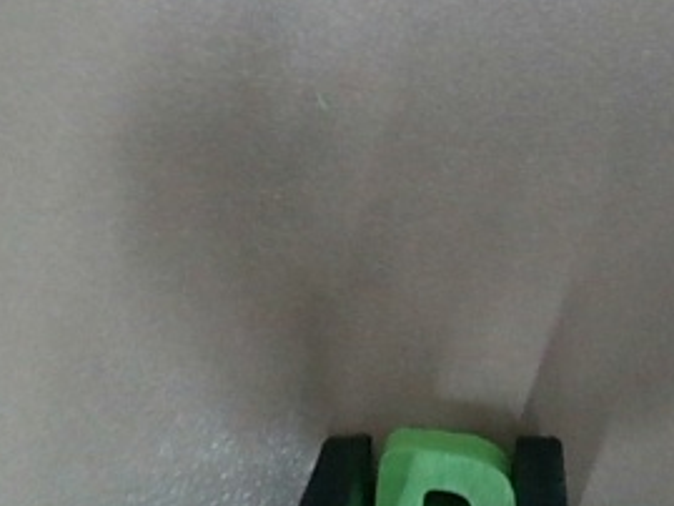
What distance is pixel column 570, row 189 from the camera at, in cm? 14.9 cm
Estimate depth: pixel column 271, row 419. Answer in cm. 16.5 cm
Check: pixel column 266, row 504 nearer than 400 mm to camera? yes
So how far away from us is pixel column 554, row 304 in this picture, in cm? 15.4 cm
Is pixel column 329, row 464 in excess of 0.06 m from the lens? yes
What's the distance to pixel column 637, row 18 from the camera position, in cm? 14.1 cm
